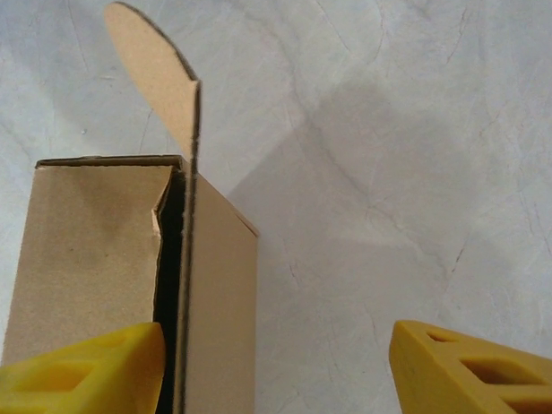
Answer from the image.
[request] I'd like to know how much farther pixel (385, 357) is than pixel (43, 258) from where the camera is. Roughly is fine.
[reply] 13 centimeters farther.
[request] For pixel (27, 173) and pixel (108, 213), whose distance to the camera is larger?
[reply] I think pixel (27, 173).
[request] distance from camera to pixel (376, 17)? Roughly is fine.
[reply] 29 centimeters, roughly.
